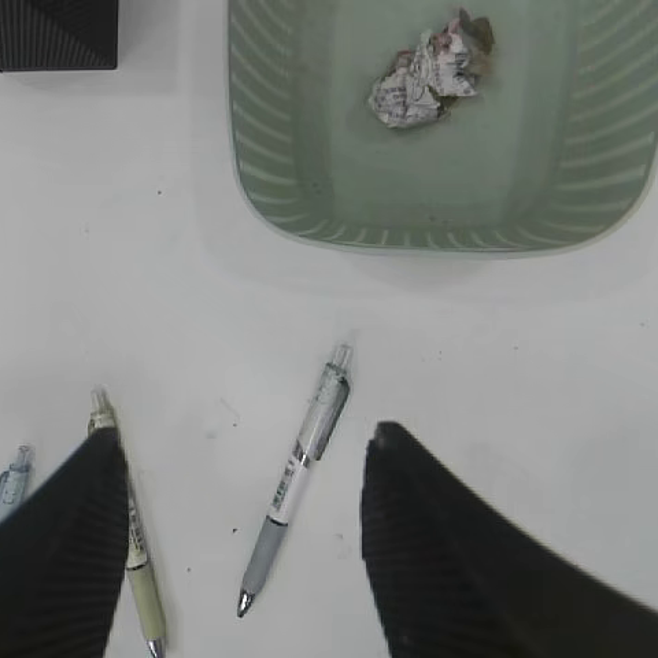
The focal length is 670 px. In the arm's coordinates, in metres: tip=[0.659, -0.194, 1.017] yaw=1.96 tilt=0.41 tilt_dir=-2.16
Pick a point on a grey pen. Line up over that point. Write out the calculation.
Grey pen: pixel (333, 390)
Going straight down, the gripper lands at: (335, 313)
Gap right in the picture: about 0.000 m
Gap up in the picture: about -0.038 m
Picture right, in the arm's axes = (cos(yaw), sin(yaw)) = (cos(1.96), sin(1.96)) = (-0.379, 0.925)
Picture up, in the arm's axes = (-sin(yaw), cos(yaw)) = (-0.925, -0.379)
Move = gap right * picture right + gap up * picture up = 0.000 * (-0.379, 0.925) + (-0.038) * (-0.925, -0.379) = (0.035, 0.014) m
Goal = tip + move = (0.659, -0.194) + (0.035, 0.014) = (0.694, -0.180) m
Length of the move = sqrt(0.035^2 + 0.014^2) = 0.038 m
Lined up before moving (within 0.02 m)? 0.038 >= 0.02, so no
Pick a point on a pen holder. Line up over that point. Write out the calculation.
Pen holder: pixel (14, 34)
Going straight down, the gripper lands at: (335, 313)
Gap right in the picture: about -0.141 m
Gap up in the picture: about 0.129 m
Picture right, in the arm's axes = (cos(yaw), sin(yaw)) = (cos(1.96), sin(1.96)) = (-0.379, 0.925)
Picture up, in the arm's axes = (-sin(yaw), cos(yaw)) = (-0.925, -0.379)
Move = gap right * picture right + gap up * picture up = -0.141 * (-0.379, 0.925) + 0.129 * (-0.925, -0.379) = (-0.066, -0.179) m
Goal = tip + move = (0.659, -0.194) + (-0.066, -0.179) = (0.593, -0.373) m
Length of the move = sqrt((-0.066)^2 + (-0.179)^2) = 0.191 m
Lined up before moving (within 0.02 m)? 0.191 >= 0.02, so no
